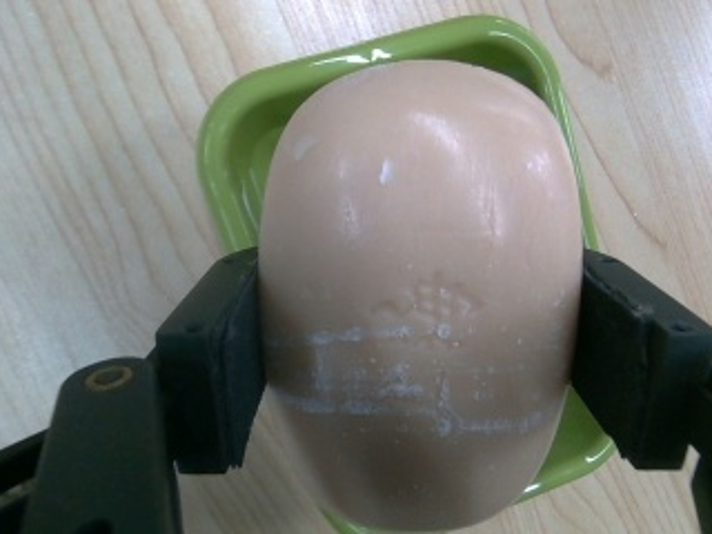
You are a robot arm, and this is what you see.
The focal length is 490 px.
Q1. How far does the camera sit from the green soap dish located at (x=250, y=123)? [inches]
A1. 4.6 inches

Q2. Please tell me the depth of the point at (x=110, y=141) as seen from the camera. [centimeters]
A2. 14.3 centimeters

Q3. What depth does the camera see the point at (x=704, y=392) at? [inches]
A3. 2.6 inches

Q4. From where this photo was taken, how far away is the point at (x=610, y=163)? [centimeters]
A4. 16.1 centimeters

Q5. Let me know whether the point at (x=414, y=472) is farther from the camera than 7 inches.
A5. no

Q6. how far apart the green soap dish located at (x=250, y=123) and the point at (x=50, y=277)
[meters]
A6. 0.079 meters

